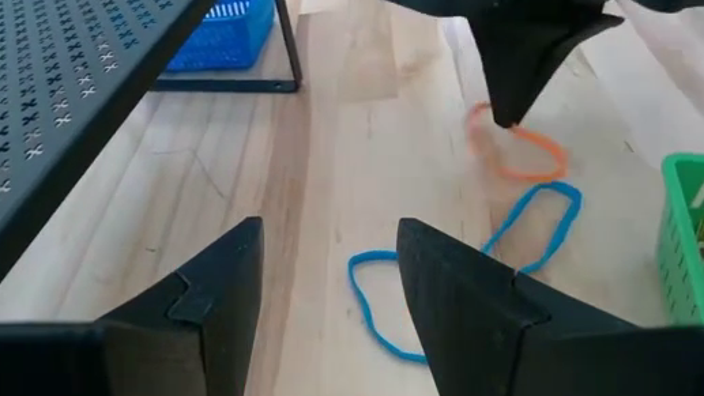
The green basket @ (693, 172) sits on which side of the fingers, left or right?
For the green basket @ (693, 172), it's right.
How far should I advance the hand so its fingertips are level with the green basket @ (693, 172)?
Estimated 7.6 centimetres.
